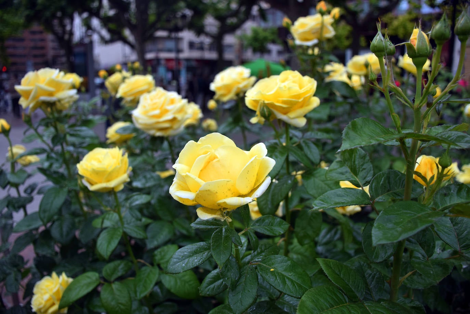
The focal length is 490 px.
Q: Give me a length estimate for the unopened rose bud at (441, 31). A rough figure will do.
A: 1in.
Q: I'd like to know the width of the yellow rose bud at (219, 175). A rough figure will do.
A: 4in.
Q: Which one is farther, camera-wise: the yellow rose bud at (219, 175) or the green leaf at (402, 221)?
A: The yellow rose bud.
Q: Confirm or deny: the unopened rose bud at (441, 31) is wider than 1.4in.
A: Nope.
